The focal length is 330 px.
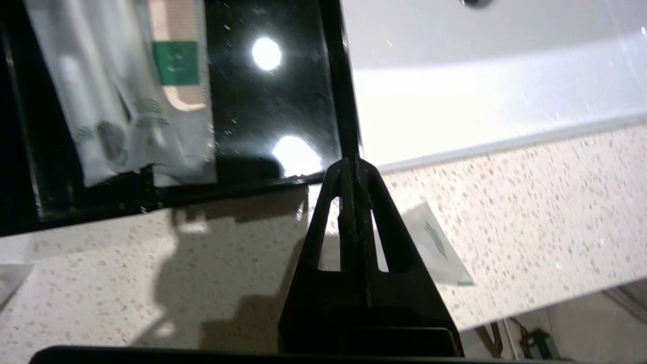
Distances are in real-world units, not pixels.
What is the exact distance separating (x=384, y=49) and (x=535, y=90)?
0.642ft

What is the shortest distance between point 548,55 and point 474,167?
0.859ft

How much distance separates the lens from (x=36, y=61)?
8.84 inches

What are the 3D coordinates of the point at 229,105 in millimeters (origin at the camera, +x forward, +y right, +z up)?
(247, -71, 61)

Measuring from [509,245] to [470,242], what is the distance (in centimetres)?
3.3

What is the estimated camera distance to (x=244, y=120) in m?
0.25

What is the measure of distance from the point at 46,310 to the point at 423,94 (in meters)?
0.39

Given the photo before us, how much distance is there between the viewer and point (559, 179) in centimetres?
27.1

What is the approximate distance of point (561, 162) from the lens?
0.890 ft

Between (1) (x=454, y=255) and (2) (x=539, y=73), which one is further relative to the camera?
(2) (x=539, y=73)

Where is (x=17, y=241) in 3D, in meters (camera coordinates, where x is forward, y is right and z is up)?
(0.224, -0.209, -0.038)

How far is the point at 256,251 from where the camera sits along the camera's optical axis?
0.25 metres

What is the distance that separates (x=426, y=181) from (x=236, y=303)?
174 millimetres

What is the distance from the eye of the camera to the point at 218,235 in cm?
24.5

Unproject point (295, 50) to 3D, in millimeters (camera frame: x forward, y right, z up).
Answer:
(252, -22, 104)

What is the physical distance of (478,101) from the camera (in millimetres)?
393

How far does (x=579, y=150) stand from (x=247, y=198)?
0.898 ft

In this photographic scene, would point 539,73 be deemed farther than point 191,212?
Yes

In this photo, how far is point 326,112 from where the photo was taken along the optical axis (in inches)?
10.02

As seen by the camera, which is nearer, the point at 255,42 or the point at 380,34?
the point at 255,42

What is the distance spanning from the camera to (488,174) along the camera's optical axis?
26.9 cm
